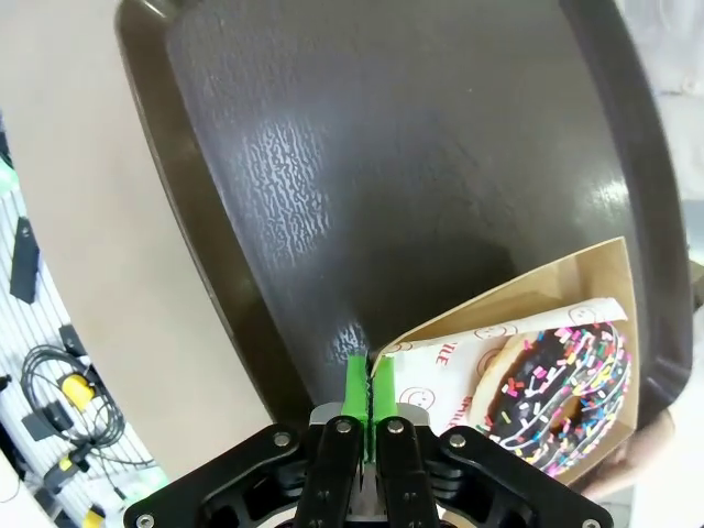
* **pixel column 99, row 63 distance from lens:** 0.362 m
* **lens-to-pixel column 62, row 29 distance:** 0.342 m
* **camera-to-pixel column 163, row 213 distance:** 0.410 m
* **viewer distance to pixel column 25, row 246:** 0.529 m
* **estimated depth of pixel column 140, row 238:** 0.414 m
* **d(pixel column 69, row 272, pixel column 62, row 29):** 0.326 m
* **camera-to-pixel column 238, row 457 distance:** 0.090 m
